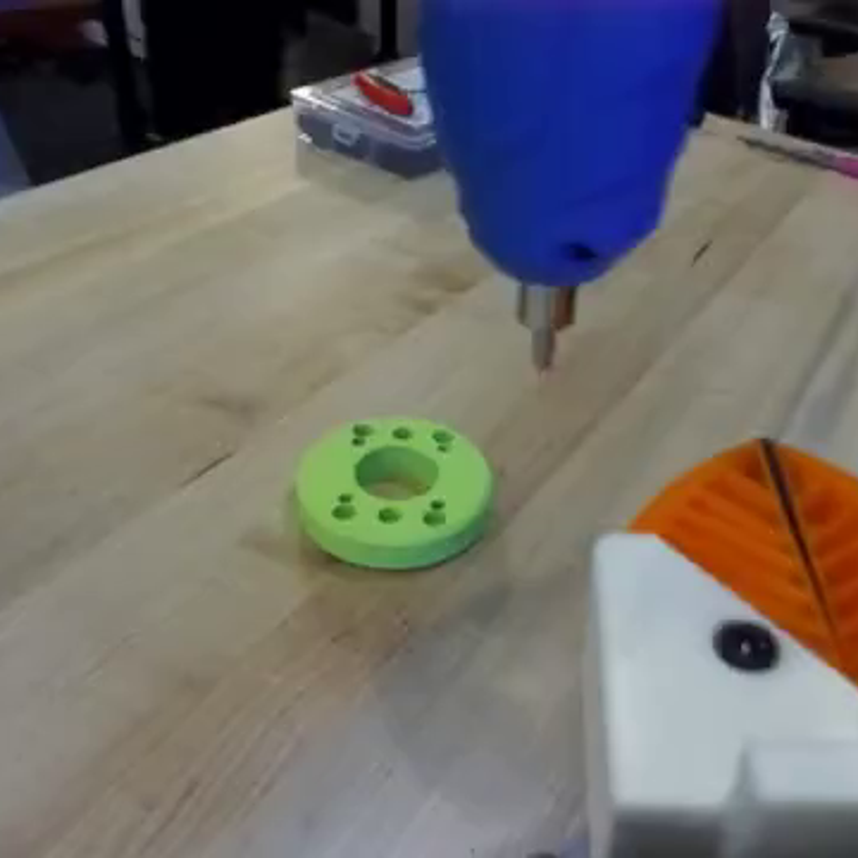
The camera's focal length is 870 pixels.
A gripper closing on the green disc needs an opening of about 8.6cm.
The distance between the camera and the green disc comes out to 41.7cm.
